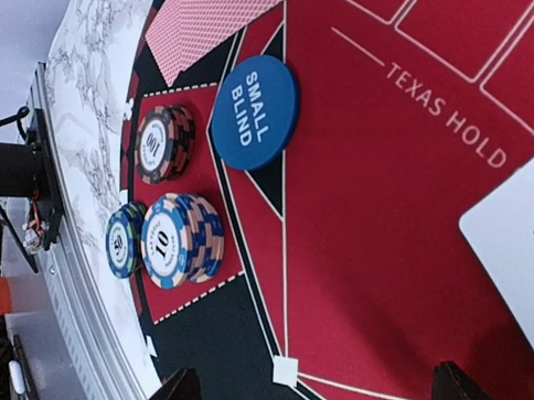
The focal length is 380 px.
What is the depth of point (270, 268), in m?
0.147
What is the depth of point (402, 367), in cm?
11.2
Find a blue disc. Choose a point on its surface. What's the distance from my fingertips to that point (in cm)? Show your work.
Where the fingertips would meet: at (317, 387), depth ≈ 9.4 cm
Blue disc: at (257, 107), depth ≈ 15.0 cm
Ahead = object depth − fingertip depth = 15.0 − 9.4 = 5.6 cm
Right of the fingertips ≈ -2.3 cm
Down from the fingertips ≈ -8.7 cm
Straight-line distance = √(ahead² + right² + down²) = √(5.6² + (-2.3)² + (-8.7)²) = 10.6 cm
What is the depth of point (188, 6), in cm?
19.5
